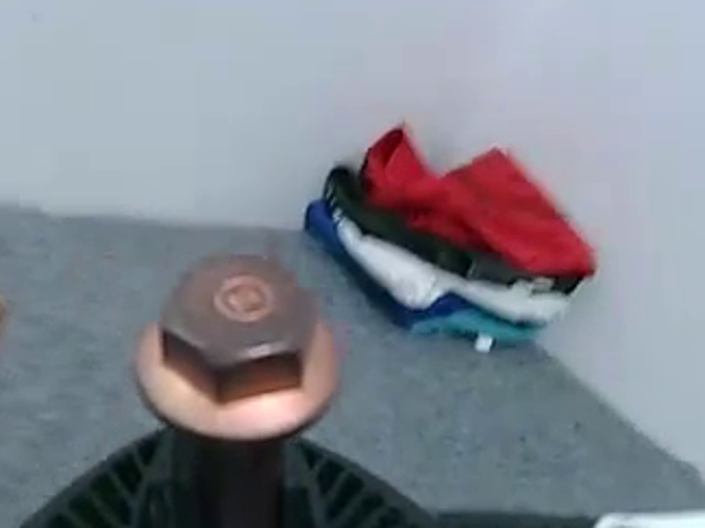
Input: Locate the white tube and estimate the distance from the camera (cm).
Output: White tube not visible
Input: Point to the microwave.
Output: Microwave not visible
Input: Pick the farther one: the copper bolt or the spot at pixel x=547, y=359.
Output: The spot at pixel x=547, y=359
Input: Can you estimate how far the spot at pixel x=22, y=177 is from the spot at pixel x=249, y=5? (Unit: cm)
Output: 17.9 cm
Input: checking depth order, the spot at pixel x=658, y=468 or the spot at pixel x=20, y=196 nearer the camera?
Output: The spot at pixel x=20, y=196
